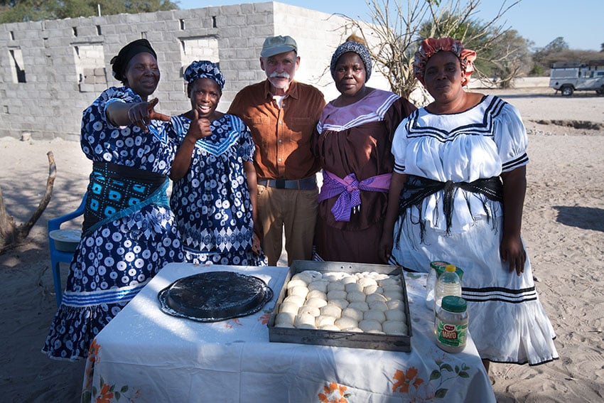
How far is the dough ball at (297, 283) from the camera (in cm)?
185.4
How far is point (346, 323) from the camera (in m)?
1.577
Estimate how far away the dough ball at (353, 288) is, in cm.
185.0
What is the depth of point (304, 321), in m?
1.566
